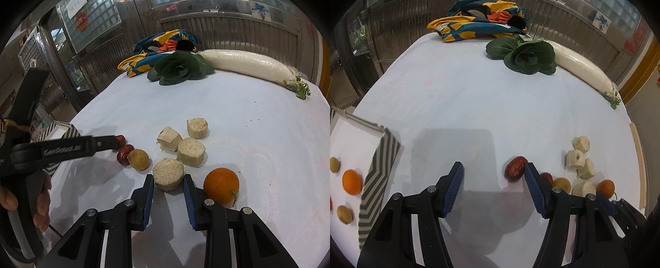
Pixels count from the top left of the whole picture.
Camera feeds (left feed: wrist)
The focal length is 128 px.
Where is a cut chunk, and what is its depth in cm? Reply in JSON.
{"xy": [168, 171], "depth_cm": 11.6}
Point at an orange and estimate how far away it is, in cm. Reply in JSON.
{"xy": [221, 185], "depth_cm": 9.0}
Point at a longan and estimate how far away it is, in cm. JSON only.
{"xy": [138, 159], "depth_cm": 13.9}
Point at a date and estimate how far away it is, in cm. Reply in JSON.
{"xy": [124, 156], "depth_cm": 15.1}
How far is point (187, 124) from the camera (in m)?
0.16
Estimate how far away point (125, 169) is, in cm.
15.8
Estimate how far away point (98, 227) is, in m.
0.06
